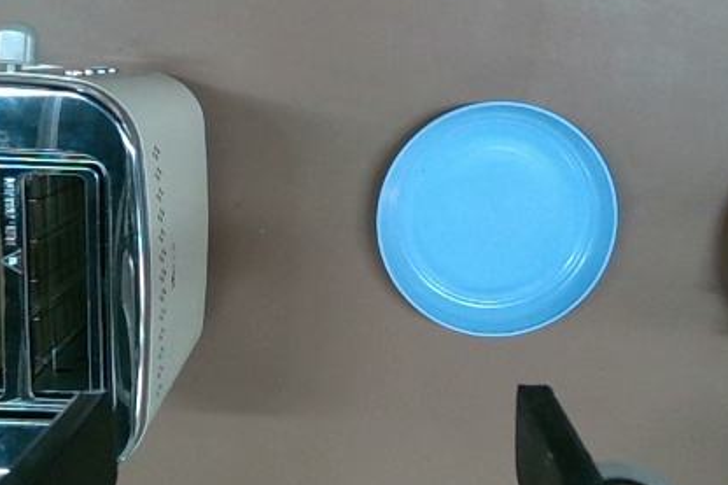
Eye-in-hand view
Q1. For a grab at the centre of this view, which way would the grab be too far relative to the blue plate at (x=499, y=196), left or right?
A) right
B) left
A1. B)

Q2. Where would you grab the blue plate at (x=499, y=196), its left or right side, to pull it out toward the nearest side edge of the image?
A) left
B) right
A2. B)

